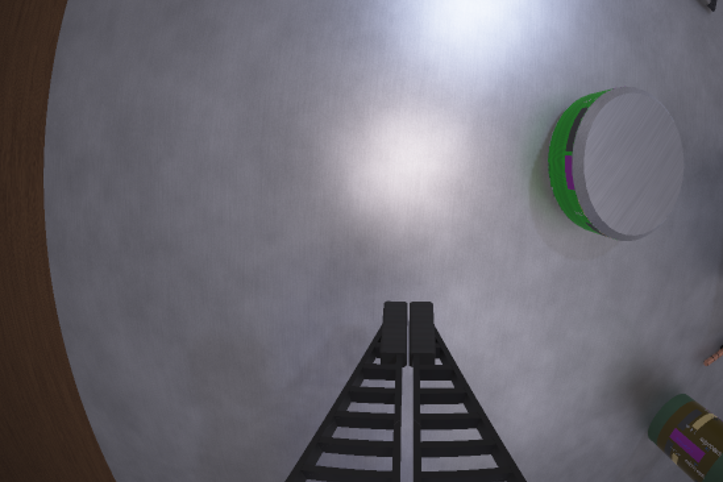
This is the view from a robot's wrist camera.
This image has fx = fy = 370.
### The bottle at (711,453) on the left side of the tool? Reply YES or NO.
NO.

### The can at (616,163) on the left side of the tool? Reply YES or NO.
NO.

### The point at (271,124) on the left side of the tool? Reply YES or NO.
YES.

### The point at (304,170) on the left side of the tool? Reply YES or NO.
YES.

